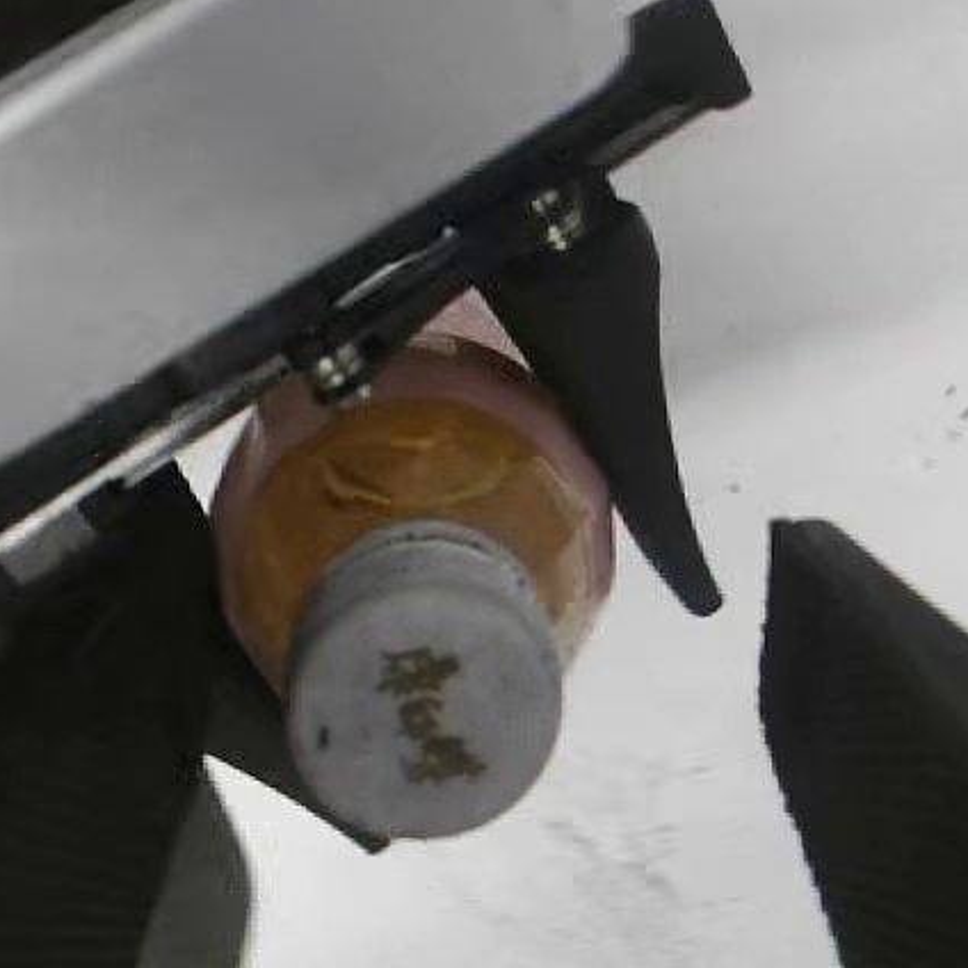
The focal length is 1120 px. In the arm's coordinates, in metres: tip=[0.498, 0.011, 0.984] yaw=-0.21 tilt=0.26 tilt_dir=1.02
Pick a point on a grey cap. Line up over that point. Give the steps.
Grey cap: pixel (425, 660)
Going straight down, the gripper lands at: (496, 613)
Offset right in the picture ≈ -0.007 m
Offset up in the picture ≈ -0.004 m
Picture right, in the arm's axes = (cos(yaw), sin(yaw)) = (cos(-0.21), sin(-0.21)) = (0.978, -0.208)
Picture up, in the arm's axes = (-sin(yaw), cos(yaw)) = (0.208, 0.978)
Move = offset right * picture right + offset up * picture up = -0.007 * (0.978, -0.208) + (-0.004) * (0.208, 0.978) = (-0.008, -0.002) m
Goal = tip + move = (0.498, 0.011) + (-0.008, -0.002) = (0.490, 0.009) m
Length of the move = sqrt((-0.008)^2 + (-0.002)^2) = 0.008 m
Lined up to begin with (within 0.02 m)? 0.008 < 0.02, so yes
